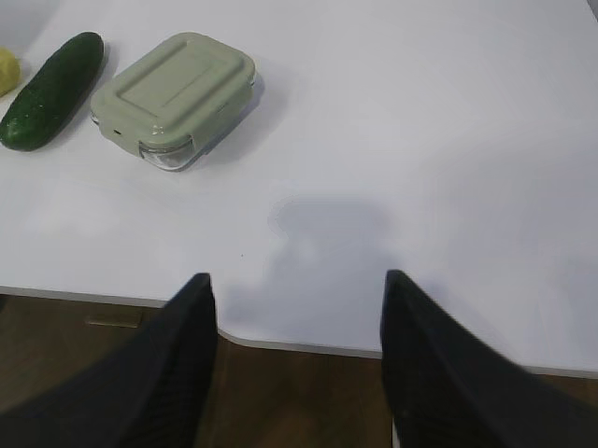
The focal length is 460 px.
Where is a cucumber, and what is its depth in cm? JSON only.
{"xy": [44, 106], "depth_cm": 41.4}
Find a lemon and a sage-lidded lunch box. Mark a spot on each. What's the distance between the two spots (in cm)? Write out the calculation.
Lemon: at (9, 64), depth ≈ 45.1 cm
Sage-lidded lunch box: at (173, 103), depth ≈ 38.3 cm
Offset across the image ≈ 18.5 cm
Depth offset = 45.1 − 38.3 = 6.8 cm
Distance = √(offset across the image² + depth offset²) = √(18.5² + 6.8²) = 19.7 cm
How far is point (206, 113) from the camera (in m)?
0.387
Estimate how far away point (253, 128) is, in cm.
45.5
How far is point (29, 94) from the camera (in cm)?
41.4
